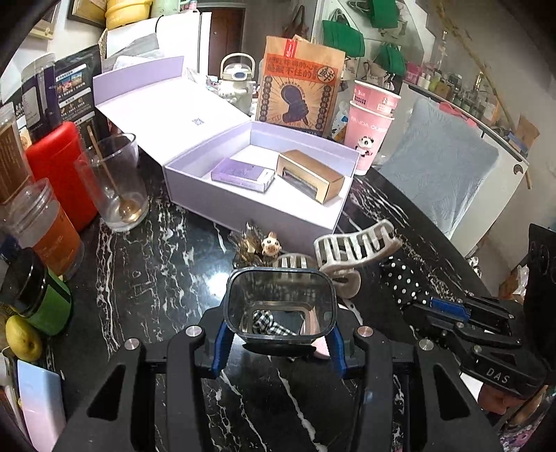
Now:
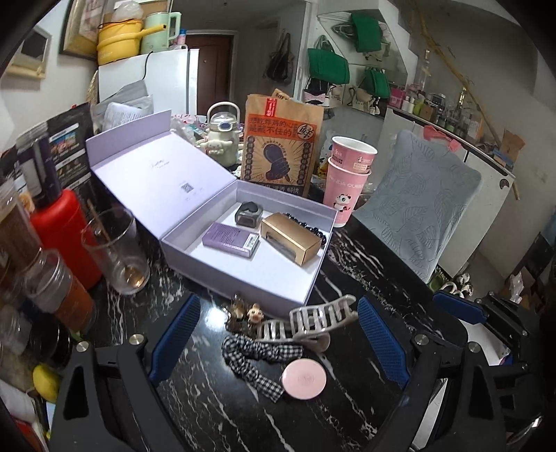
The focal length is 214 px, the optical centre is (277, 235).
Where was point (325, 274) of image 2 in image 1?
[349, 215]
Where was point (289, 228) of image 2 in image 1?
[309, 162]
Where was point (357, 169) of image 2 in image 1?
[381, 111]
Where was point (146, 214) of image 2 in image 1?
[150, 145]
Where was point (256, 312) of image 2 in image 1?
[273, 242]
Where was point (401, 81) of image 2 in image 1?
[417, 59]
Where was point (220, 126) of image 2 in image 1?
[234, 75]
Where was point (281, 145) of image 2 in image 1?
[300, 87]
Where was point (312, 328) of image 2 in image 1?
[343, 258]
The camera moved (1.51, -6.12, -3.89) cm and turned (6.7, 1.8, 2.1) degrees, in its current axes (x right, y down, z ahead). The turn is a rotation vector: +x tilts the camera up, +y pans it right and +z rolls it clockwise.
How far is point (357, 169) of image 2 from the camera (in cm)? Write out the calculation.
In image 1: (381, 111)
Lens distortion: too large to triangulate
Depth by eye: about 34.5 cm
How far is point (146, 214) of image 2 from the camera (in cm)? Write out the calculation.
In image 1: (150, 145)
Lens distortion: too large to triangulate
Depth by eye: about 28.6 cm
